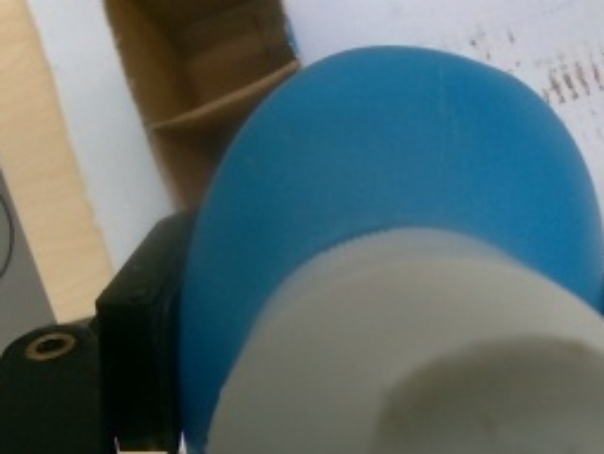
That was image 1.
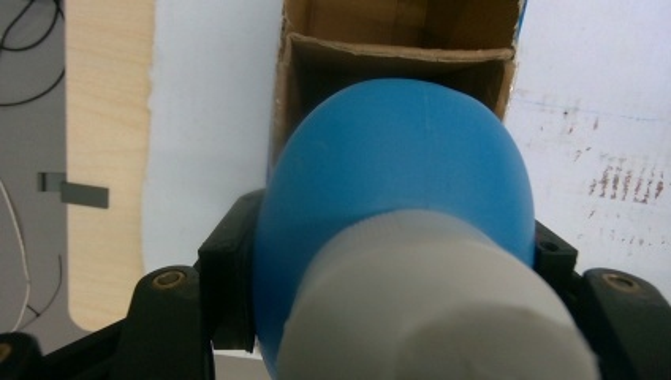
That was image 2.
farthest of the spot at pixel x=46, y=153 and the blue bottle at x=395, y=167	The spot at pixel x=46, y=153.
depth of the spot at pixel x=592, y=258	13.6 inches.
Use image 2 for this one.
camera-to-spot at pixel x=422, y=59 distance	5.8 inches.
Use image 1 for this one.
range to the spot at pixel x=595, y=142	17.4 inches.
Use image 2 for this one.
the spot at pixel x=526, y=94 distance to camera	12.2 inches.
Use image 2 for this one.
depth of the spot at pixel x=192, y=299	2.9 inches.
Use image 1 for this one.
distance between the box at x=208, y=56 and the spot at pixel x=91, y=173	6.2 inches.
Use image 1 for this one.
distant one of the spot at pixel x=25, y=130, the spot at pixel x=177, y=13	The spot at pixel x=25, y=130.
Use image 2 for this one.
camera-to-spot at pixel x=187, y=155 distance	12.5 inches.
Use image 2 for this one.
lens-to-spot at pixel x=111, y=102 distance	12.5 inches.
